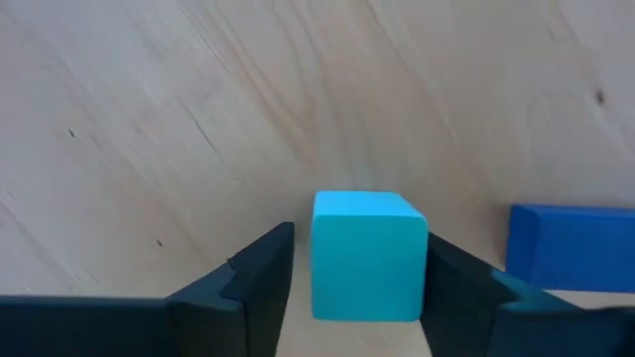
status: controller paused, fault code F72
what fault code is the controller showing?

fault code F72

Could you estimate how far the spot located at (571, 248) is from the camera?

Approx. 102 mm

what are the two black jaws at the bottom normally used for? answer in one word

gripping

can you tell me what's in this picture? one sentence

a bright teal block sits between two black gripper fingers above a pale wooden surface, with a darker blue block partly in view on the right.

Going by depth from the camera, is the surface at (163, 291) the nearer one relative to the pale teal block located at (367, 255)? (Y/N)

N

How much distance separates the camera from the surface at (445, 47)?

Approx. 113 mm

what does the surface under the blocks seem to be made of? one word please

wood

